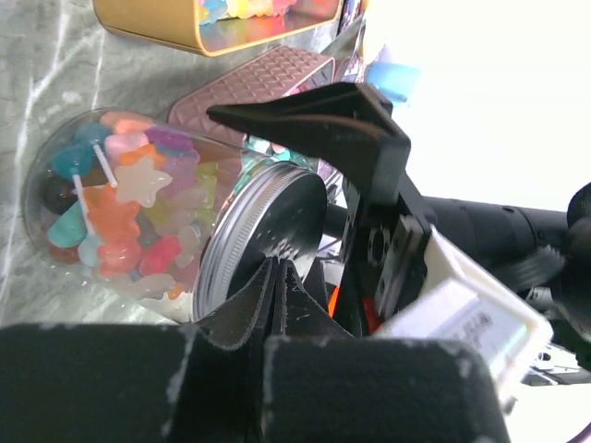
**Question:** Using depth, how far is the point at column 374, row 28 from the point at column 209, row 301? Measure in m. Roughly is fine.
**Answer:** About 0.61 metres

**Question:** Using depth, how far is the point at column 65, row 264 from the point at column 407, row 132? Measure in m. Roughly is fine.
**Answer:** About 0.83 metres

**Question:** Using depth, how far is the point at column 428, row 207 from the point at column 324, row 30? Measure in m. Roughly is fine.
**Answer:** About 0.33 metres

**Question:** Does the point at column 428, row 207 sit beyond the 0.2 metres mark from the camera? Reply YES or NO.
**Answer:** NO

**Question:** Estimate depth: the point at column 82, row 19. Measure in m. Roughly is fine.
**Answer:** About 0.15 metres

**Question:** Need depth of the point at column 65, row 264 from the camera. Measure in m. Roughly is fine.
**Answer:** About 0.16 metres

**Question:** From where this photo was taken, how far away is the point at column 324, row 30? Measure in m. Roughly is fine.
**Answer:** About 0.40 metres

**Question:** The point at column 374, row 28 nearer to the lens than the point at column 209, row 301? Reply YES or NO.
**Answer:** NO

